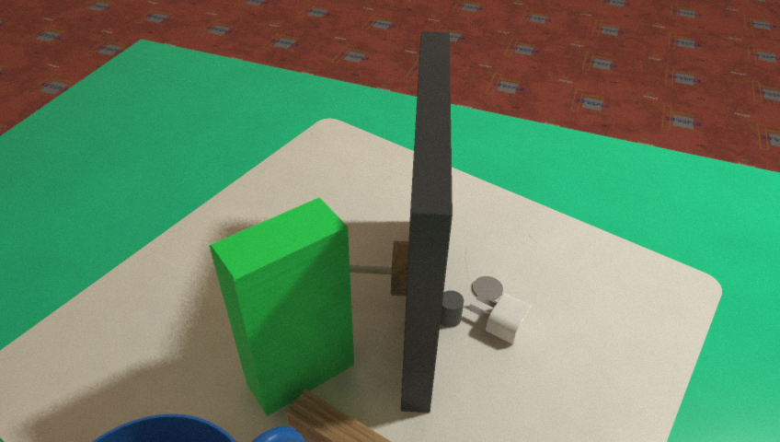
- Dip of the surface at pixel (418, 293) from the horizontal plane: 90 deg
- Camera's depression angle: 43 deg
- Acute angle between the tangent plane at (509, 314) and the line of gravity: 89 deg
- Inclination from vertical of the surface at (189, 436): 0 deg
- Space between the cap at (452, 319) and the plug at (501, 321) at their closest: 0.6cm
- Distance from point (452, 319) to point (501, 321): 3.7cm
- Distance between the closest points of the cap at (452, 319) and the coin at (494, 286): 2.3cm
